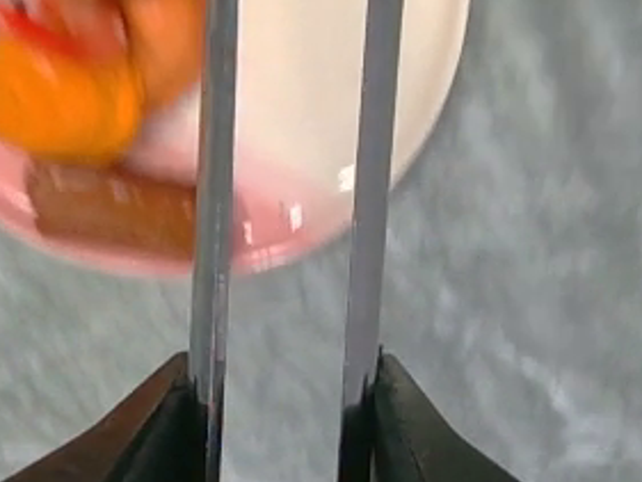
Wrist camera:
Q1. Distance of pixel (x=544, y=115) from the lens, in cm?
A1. around 32.4 cm

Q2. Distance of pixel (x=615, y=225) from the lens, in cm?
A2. around 34.3 cm

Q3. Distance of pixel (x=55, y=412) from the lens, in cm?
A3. around 38.9 cm

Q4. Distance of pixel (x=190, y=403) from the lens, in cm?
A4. around 11.9 cm

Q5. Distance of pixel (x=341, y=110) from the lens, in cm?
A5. around 31.7 cm

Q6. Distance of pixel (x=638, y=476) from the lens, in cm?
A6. around 39.5 cm

